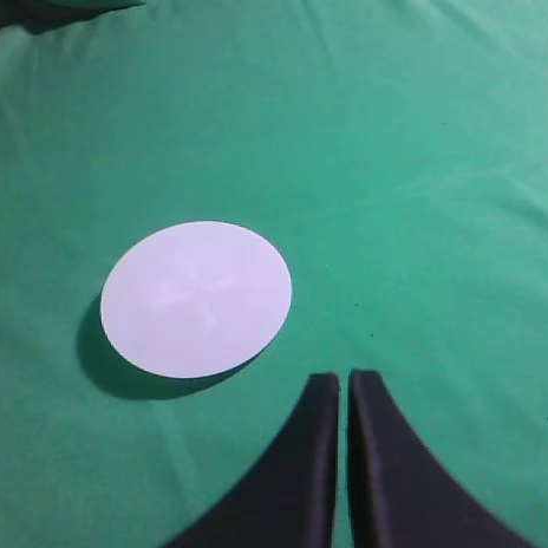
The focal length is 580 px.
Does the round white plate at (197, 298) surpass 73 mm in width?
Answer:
Yes.
